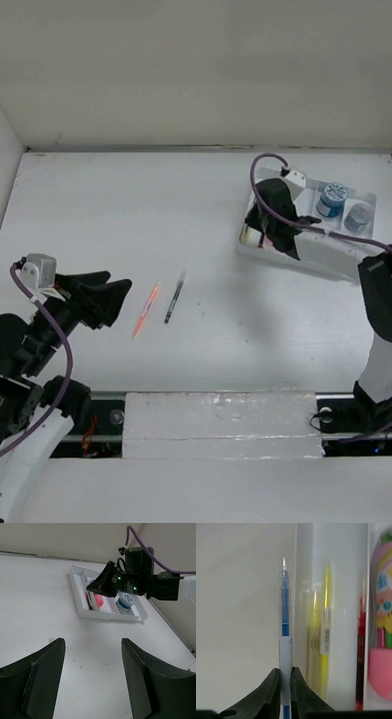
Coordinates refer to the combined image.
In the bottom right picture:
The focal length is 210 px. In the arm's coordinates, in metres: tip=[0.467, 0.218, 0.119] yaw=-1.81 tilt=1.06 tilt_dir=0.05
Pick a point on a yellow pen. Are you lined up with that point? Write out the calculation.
Yellow pen: at (324, 632)
Where the gripper would land, going straight down: (323, 671)
Gap right in the picture ≈ 0.003 m
Gap up in the picture ≈ 0.039 m
Picture right, in the arm's axes = (cos(yaw), sin(yaw)) = (cos(-1.81), sin(-1.81)) = (-0.237, -0.972)
Picture up, in the arm's axes = (-sin(yaw), cos(yaw)) = (0.972, -0.237)
Move = gap right · picture right + gap up · picture up = 0.003 · (-0.237, -0.972) + 0.039 · (0.972, -0.237) = (0.037, -0.012) m
Goal = tip + move = (0.467, 0.218) + (0.037, -0.012) = (0.504, 0.206) m
Distance to move = √(0.037² + (-0.012)²) = 0.039 m
Lined up (within 0.02 m)? 0.039 ≥ 0.02, so no
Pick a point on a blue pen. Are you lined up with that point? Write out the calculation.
Blue pen: at (285, 630)
Where the gripper would land, going straight down: (323, 671)
Gap right in the picture ≈ 0.005 m, ignoring height (the point only appears left of the landing spot because of the viewpoint)
Gap up in the picture ≈ 0.028 m
Picture right, in the arm's axes = (cos(yaw), sin(yaw)) = (cos(-1.81), sin(-1.81)) = (-0.237, -0.972)
Picture up, in the arm's axes = (-sin(yaw), cos(yaw)) = (0.972, -0.237)
Move = gap right · picture right + gap up · picture up = 0.005 · (-0.237, -0.972) + 0.028 · (0.972, -0.237) = (0.026, -0.011) m
Goal = tip + move = (0.467, 0.218) + (0.026, -0.011) = (0.493, 0.207) m
Distance to move = √(0.026² + (-0.011)²) = 0.028 m
Lined up (within 0.02 m)? 0.028 ≥ 0.02, so no
